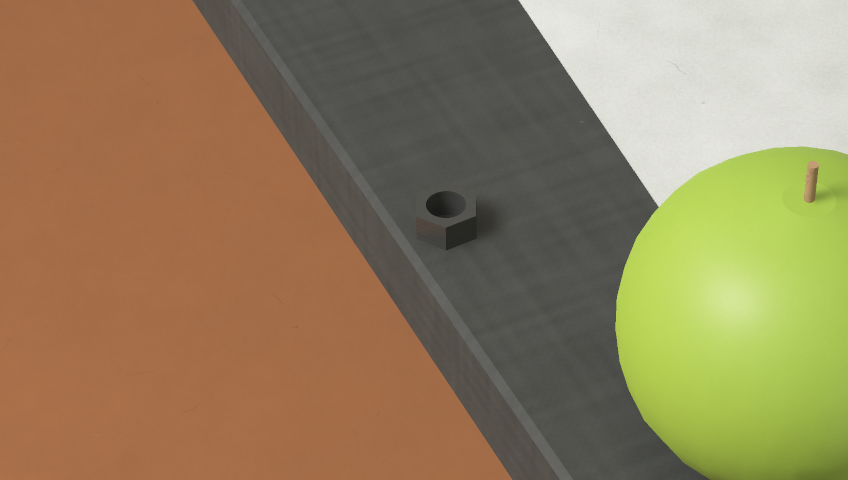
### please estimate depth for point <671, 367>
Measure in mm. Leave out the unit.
550

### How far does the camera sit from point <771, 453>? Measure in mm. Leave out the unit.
547

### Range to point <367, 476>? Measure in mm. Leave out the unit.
1754

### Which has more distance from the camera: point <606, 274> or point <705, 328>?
point <606, 274>

